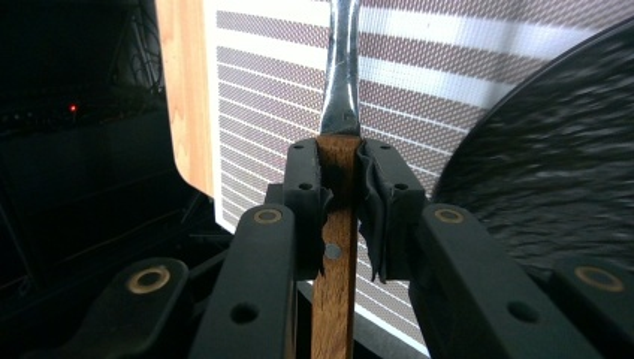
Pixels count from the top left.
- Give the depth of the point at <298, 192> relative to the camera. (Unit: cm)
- It's about 8.0 centimeters away.
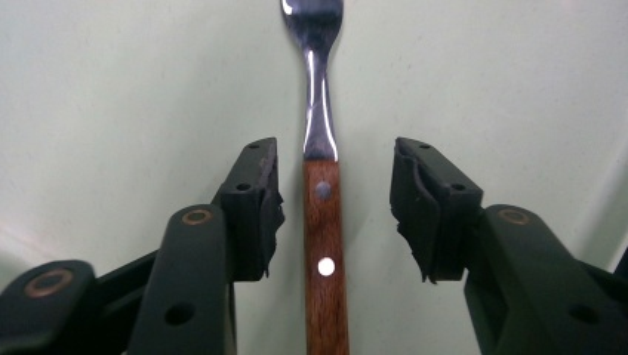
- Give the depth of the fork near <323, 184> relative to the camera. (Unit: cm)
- It's about 11.9 centimeters away.
